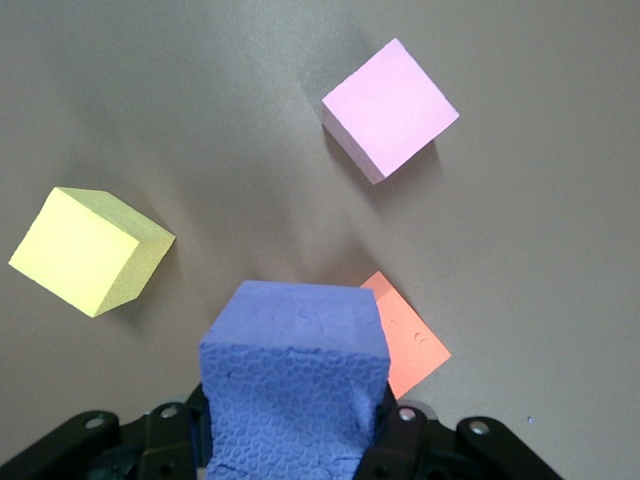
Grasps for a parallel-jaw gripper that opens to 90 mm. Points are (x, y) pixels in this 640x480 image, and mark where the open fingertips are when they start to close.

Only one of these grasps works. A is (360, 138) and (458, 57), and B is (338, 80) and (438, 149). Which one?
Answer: B

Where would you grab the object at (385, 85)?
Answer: [[329, 157], [437, 82]]

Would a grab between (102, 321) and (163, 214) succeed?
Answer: Yes

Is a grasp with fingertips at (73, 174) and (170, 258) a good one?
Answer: Yes

